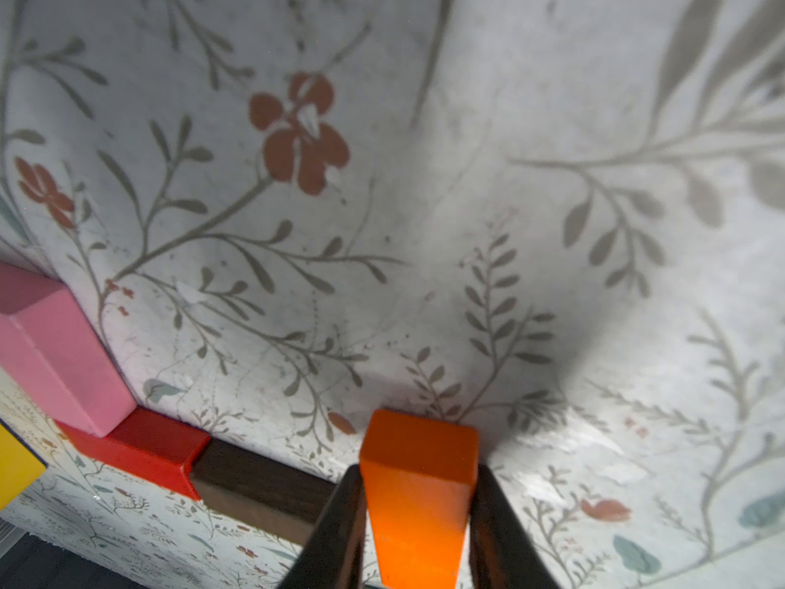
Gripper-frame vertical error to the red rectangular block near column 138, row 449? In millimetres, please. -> down by 22 millimetres
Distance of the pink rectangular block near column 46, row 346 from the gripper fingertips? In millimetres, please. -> approximately 123 millimetres
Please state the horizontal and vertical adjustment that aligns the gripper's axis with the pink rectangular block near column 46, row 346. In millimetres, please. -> left by 118 millimetres, up by 27 millimetres
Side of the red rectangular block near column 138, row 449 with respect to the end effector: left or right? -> left
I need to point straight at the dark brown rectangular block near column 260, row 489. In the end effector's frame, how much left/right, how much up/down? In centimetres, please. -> left by 6.4 centimetres, down by 3.3 centimetres
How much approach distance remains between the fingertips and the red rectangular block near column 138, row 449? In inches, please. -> approximately 1.0 inches
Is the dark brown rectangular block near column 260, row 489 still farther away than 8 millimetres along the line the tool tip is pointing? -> yep
